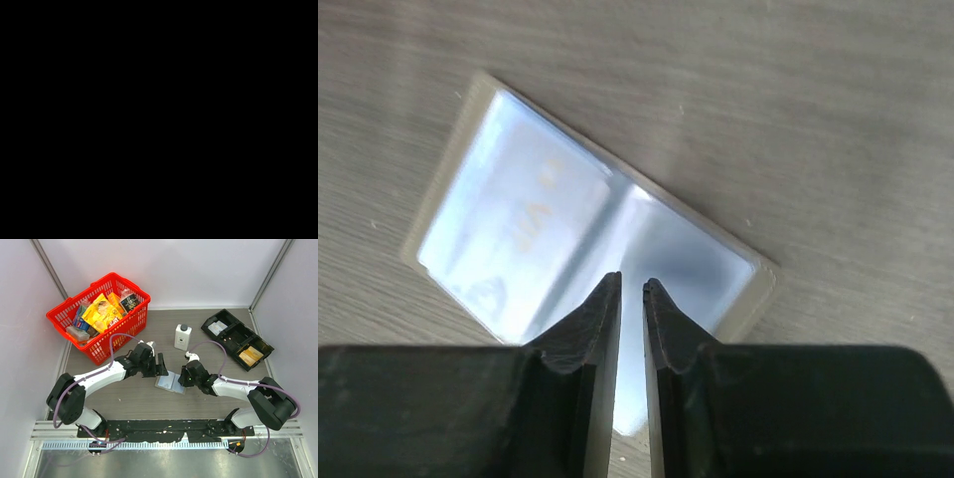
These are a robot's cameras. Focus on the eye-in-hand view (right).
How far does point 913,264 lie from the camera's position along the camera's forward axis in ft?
0.47

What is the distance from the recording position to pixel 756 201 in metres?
0.15

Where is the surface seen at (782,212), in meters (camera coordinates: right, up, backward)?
(0.057, 0.010, -0.153)

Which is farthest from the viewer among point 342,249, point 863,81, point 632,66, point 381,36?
point 342,249

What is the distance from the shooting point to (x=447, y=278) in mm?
185

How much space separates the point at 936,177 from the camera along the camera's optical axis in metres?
0.14

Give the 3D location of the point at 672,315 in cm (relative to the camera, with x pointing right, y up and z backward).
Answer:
(0.9, -2.0, -10.1)

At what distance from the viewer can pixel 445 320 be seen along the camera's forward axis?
0.20 meters

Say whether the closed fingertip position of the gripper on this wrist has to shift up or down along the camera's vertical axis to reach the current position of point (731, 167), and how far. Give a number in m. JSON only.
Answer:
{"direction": "up", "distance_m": 0.046}

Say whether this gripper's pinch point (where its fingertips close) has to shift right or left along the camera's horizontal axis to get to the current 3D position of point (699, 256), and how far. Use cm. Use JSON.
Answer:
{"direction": "right", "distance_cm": 2.9}

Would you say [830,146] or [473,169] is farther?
[473,169]

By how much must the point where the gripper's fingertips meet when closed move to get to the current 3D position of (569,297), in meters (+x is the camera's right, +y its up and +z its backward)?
(-0.027, -0.009, -0.025)

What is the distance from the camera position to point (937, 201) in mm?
139

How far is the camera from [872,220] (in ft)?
0.48

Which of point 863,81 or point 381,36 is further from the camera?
point 381,36

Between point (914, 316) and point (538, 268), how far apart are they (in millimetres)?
152

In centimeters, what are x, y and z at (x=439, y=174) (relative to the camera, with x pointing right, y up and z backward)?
(-9.7, 3.1, -19.0)

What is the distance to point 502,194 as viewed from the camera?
0.568 feet

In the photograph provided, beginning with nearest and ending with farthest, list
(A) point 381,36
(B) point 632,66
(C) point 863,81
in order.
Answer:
(C) point 863,81, (B) point 632,66, (A) point 381,36

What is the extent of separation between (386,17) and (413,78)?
0.03m

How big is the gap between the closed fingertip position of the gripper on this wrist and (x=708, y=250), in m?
0.04

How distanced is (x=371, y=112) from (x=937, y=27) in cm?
24.7

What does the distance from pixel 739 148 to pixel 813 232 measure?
0.04 meters

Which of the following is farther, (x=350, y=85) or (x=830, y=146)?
(x=350, y=85)

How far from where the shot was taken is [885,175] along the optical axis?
5.59 inches

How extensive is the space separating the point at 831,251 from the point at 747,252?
0.103ft

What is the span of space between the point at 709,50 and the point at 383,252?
190mm
